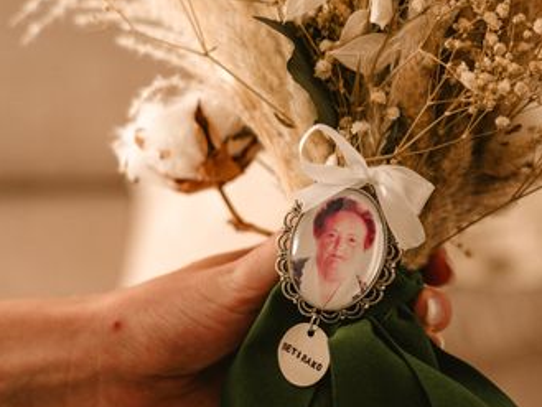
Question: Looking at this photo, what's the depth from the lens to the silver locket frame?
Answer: roughly 402 millimeters

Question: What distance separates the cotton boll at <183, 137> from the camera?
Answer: roughly 427 millimeters

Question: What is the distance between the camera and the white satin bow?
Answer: roughly 388 millimeters

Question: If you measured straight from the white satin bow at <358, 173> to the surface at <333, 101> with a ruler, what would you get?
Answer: roughly 25 millimeters

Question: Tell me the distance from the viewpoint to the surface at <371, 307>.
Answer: roughly 411 millimeters

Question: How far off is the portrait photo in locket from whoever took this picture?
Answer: roughly 395 millimeters

